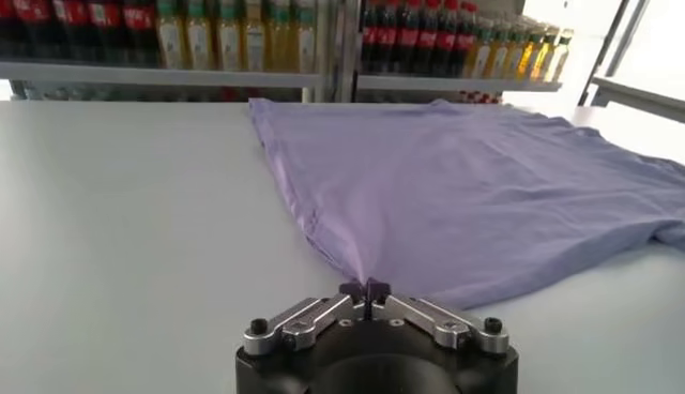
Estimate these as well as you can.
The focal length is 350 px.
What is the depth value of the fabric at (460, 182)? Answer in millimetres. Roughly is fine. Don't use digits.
Three hundred ninety-three millimetres

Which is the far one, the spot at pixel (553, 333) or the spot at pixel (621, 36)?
The spot at pixel (621, 36)

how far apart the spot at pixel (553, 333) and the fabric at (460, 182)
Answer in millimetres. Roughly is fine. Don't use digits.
One hundred ninety-five millimetres

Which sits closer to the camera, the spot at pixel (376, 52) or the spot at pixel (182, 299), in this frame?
The spot at pixel (182, 299)

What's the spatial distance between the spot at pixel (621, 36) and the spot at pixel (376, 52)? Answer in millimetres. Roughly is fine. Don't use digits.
One thousand nine hundred twenty millimetres

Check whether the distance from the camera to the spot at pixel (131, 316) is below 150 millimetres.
No

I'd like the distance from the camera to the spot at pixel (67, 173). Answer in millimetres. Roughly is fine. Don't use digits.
Three hundred twenty-two millimetres

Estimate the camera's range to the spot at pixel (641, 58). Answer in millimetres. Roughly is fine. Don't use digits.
Two thousand two hundred seventeen millimetres

